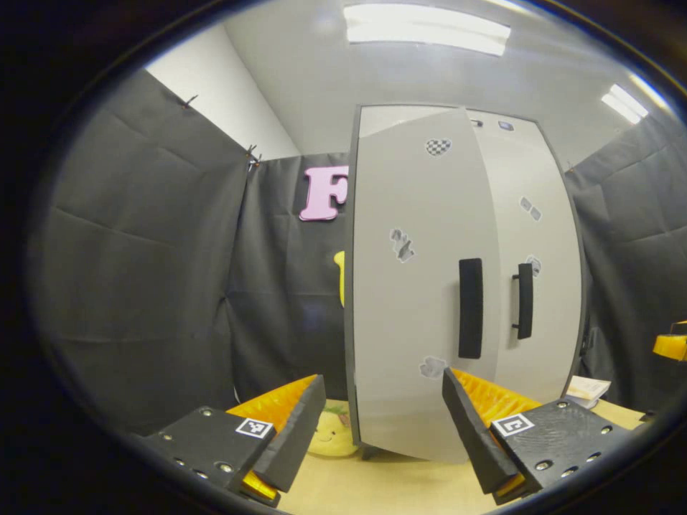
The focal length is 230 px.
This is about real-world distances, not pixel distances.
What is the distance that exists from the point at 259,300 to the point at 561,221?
4.041 ft

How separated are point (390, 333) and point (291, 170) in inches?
50.47

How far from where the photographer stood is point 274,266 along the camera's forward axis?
113.7 centimetres

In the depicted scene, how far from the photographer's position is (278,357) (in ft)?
3.268

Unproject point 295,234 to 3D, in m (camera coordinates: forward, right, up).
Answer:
(1.194, -0.257, 0.139)

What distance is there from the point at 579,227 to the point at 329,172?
1268mm

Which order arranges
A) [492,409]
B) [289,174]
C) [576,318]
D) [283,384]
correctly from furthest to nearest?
[289,174], [283,384], [576,318], [492,409]

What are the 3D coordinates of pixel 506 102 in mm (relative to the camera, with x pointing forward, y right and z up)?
(1682, 1905, 2299)

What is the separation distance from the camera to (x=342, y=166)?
1305 mm

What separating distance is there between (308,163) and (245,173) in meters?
0.419

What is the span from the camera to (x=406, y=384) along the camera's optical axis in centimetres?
37.8

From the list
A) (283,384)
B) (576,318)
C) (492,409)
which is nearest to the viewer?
(492,409)

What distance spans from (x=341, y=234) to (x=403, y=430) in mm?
1002

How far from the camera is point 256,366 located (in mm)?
984

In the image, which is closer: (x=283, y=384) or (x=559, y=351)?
(x=559, y=351)

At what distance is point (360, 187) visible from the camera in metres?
0.489

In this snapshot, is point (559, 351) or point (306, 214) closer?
point (559, 351)

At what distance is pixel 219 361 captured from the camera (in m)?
0.873

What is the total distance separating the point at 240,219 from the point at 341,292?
74.9 centimetres

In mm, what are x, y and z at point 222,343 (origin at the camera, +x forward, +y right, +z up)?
(936, -606, -461)

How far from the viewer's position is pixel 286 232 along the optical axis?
1.199m

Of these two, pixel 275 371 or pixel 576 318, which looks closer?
pixel 576 318

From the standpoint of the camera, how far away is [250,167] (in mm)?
1350
